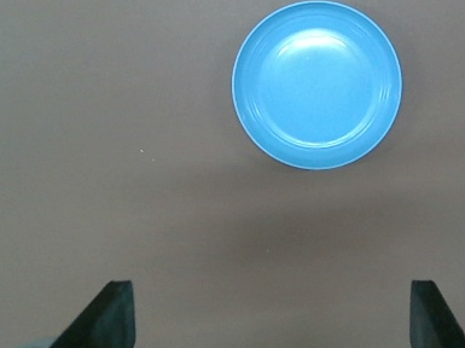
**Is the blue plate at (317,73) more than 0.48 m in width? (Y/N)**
N

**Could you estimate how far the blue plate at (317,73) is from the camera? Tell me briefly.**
The blue plate at (317,73) is at a depth of 0.563 m.

